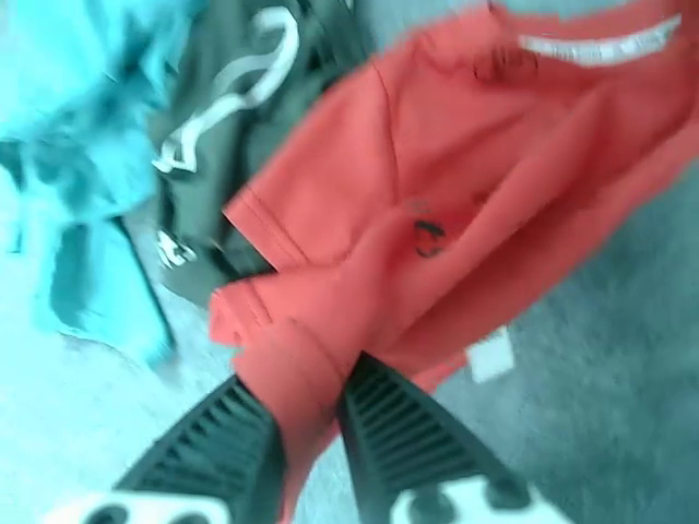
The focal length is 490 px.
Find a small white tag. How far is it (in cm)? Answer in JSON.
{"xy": [492, 355], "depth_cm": 25.2}
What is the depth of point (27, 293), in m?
0.28
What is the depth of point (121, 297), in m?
0.27
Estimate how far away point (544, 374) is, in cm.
25.0
